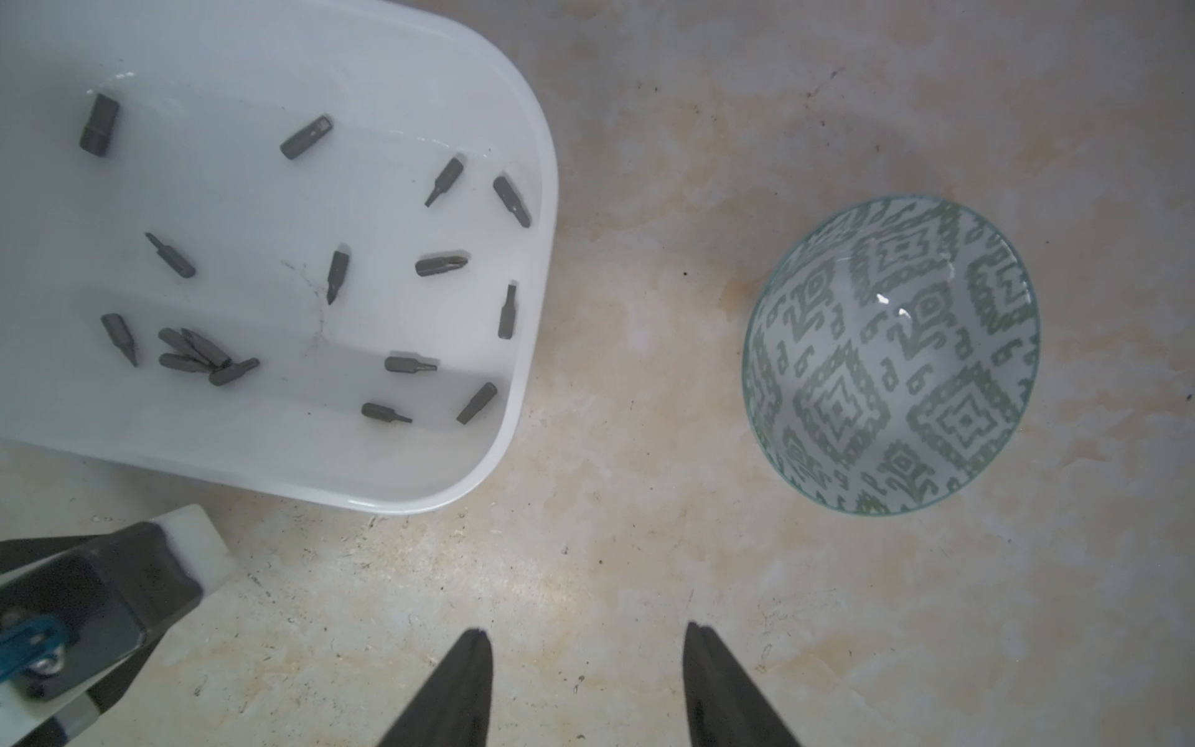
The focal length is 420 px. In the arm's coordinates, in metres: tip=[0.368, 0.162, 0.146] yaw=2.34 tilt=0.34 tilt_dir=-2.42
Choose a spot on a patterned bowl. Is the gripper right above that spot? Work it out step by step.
Patterned bowl: at (894, 328)
Spot straight below the gripper: (589, 458)
Offset right in the image ≈ 0.150 m
Offset up in the image ≈ 0.066 m
Image right, in the arm's axes = (cos(yaw), sin(yaw)) = (cos(2.34), sin(2.34)) = (-0.696, 0.718)
Image up, in the arm's axes = (-sin(yaw), cos(yaw)) = (-0.718, -0.696)
Move = offset right × image right + offset up × image up = 0.150 × (-0.696, 0.718) + 0.066 × (-0.718, -0.696) = (-0.152, 0.062) m
Goal = tip + move = (0.368, 0.162) + (-0.152, 0.062) = (0.216, 0.224) m
Distance to move = √((-0.152)² + 0.062²) = 0.164 m
Lined up (within 0.02 m)? 0.164 ≥ 0.02, so no
